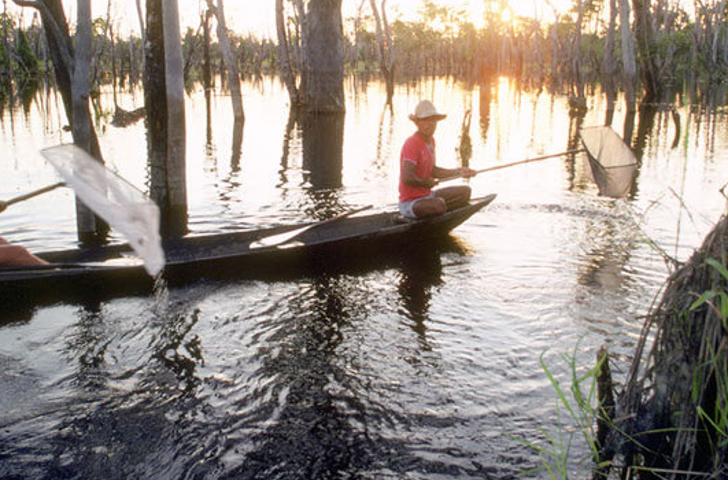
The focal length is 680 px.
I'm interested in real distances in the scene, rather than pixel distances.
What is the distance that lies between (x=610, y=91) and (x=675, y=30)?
33722mm

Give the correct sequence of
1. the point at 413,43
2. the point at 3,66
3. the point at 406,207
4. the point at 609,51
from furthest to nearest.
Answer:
1. the point at 413,43
2. the point at 3,66
3. the point at 609,51
4. the point at 406,207

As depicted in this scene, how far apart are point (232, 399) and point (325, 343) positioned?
1063 mm

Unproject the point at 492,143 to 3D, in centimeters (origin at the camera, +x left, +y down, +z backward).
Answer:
(-324, -244, -1668)

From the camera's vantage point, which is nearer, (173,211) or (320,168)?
(173,211)

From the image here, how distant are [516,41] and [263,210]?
4482cm

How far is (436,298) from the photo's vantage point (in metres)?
6.45

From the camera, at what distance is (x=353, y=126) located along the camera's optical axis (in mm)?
20016

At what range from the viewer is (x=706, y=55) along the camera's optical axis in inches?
1745

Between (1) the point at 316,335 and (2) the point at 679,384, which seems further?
(1) the point at 316,335

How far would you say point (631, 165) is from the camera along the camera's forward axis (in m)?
7.28

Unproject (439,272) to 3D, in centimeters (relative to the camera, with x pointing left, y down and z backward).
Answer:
(-81, 32, -721)

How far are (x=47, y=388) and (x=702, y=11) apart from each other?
5075 centimetres

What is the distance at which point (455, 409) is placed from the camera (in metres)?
4.41

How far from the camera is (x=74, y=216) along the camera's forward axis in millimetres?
9486

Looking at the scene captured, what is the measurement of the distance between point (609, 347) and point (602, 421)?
1826 millimetres

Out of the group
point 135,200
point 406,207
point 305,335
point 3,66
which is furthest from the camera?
point 3,66

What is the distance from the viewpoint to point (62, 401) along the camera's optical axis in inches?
180

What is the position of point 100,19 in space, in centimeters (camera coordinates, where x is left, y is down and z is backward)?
(1965, -1654, -4998)

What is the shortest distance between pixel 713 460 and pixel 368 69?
57.2 m

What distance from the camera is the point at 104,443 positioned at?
161 inches

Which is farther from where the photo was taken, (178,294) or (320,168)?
(320,168)

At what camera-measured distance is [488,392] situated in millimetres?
4595
